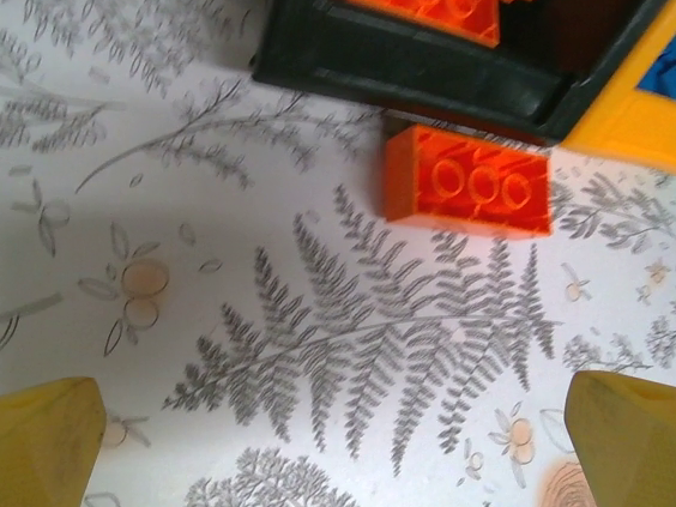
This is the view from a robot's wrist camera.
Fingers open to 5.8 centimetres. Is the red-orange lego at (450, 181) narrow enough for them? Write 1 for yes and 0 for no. 1
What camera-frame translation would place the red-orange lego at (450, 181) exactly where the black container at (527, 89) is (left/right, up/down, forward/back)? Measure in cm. right: 2.4 / up: 3.0 / back: 1.0
